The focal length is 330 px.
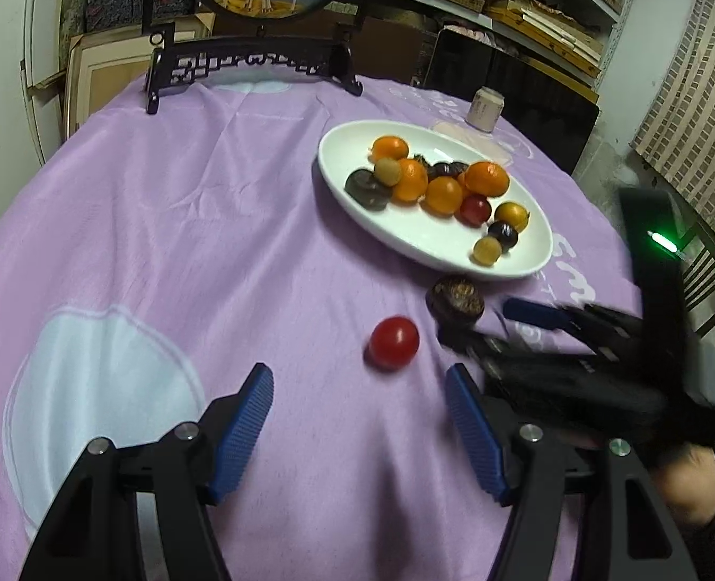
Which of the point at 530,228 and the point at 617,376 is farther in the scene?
the point at 530,228

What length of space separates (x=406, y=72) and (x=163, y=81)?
1034 millimetres

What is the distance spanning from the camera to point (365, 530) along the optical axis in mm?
124

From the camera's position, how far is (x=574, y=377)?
0.353ft

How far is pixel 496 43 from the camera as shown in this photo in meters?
1.07

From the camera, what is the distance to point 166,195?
0.24 meters

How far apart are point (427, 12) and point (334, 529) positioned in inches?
60.84

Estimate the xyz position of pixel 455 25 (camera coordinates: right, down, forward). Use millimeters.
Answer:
(416, -1118, 993)

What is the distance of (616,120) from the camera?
1.11m

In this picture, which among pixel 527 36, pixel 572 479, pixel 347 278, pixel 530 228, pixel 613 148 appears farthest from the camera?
pixel 613 148

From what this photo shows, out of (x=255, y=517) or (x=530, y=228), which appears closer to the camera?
(x=255, y=517)

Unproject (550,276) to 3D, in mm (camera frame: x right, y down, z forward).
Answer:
(206, -14, 303)

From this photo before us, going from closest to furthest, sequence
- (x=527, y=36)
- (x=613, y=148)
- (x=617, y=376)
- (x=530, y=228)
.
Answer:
1. (x=617, y=376)
2. (x=530, y=228)
3. (x=527, y=36)
4. (x=613, y=148)

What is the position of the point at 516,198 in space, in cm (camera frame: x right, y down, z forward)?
(19.2, -11.1, 35.0)

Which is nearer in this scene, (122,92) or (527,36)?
(122,92)

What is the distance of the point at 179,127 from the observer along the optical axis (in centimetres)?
32.9

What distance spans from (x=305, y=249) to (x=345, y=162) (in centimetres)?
12.9

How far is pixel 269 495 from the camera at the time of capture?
127 millimetres

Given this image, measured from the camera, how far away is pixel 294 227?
23.7cm

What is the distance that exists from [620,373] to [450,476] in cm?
10.2

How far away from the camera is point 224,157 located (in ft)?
0.95

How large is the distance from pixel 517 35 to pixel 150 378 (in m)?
1.66

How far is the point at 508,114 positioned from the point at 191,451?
1.55m
